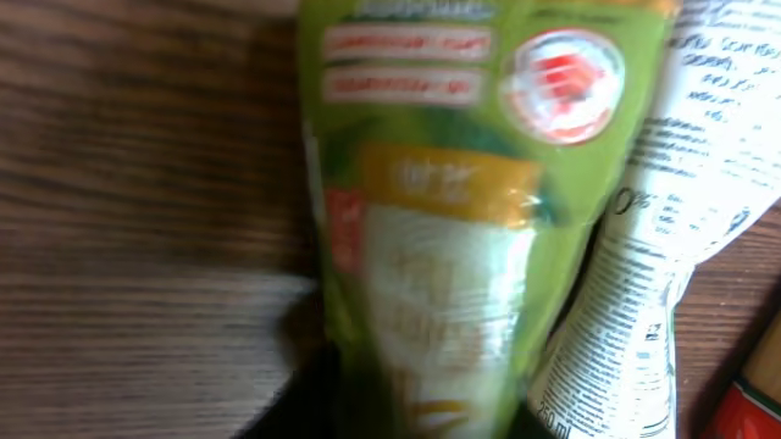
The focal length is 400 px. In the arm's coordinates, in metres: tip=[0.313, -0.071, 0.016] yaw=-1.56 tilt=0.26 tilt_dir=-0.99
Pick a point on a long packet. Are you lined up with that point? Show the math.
Long packet: pixel (701, 184)
Spot straight below the gripper: (369, 304)
Error right in the image ≈ 0.068 m
Error up in the image ≈ 0.043 m
Image right, in the arm's axes = (cos(yaw), sin(yaw)) = (cos(-1.56), sin(-1.56)) = (0.011, -1.000)
Image up, in the arm's axes = (-sin(yaw), cos(yaw)) = (1.000, 0.011)
Move = error right * image right + error up * image up = 0.068 * (0.011, -1.000) + 0.043 * (1.000, 0.011) = (0.044, -0.068) m
Goal = tip + move = (0.313, -0.071) + (0.044, -0.068) = (0.357, -0.139) m
Length of the move = sqrt(0.044^2 + (-0.068)^2) = 0.081 m
Lined up (within 0.02 m)? 0.081 >= 0.02, so no
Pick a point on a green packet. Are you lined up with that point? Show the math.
Green packet: pixel (478, 96)
Spot straight below the gripper: (369, 304)
Error right in the image ≈ 0.011 m
Error up in the image ≈ 0.061 m
Image right, in the arm's axes = (cos(yaw), sin(yaw)) = (cos(-1.56), sin(-1.56)) = (0.011, -1.000)
Image up, in the arm's axes = (-sin(yaw), cos(yaw)) = (1.000, 0.011)
Move = error right * image right + error up * image up = 0.011 * (0.011, -1.000) + 0.061 * (1.000, 0.011) = (0.061, -0.010) m
Goal = tip + move = (0.313, -0.071) + (0.061, -0.010) = (0.374, -0.081) m
Length of the move = sqrt(0.061^2 + (-0.010)^2) = 0.062 m
Lined up (within 0.02 m)? 0.062 >= 0.02, so no
